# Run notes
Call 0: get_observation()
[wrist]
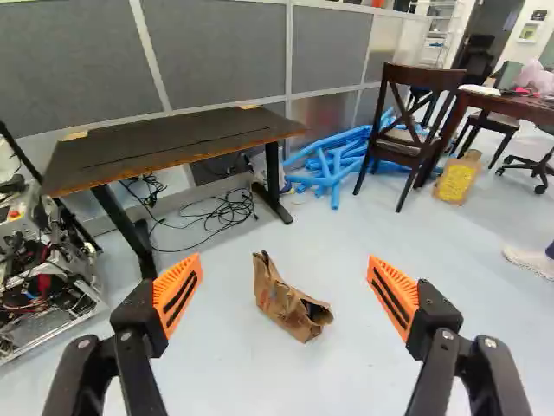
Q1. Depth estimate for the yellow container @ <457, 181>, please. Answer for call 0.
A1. Around 158 centimeters.

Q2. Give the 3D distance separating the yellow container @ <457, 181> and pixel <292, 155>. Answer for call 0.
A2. They're about 136 centimeters apart.

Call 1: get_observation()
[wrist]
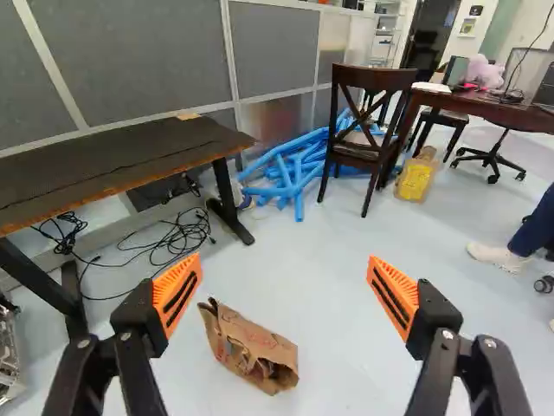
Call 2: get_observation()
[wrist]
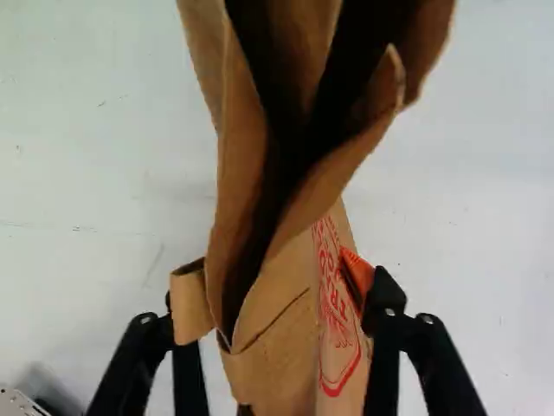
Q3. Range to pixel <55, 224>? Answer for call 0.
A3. Maybe 83 centimeters.

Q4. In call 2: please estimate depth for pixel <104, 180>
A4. I'd estimate 34 centimeters.

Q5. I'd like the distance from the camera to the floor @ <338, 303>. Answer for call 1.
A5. I'd say 104 centimeters.

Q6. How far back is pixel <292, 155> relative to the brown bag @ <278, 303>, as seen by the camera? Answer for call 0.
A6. Looks like 111 centimeters.

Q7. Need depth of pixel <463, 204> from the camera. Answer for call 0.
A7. About 167 centimeters from the camera.

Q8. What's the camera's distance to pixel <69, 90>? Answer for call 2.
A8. Maybe 31 centimeters.

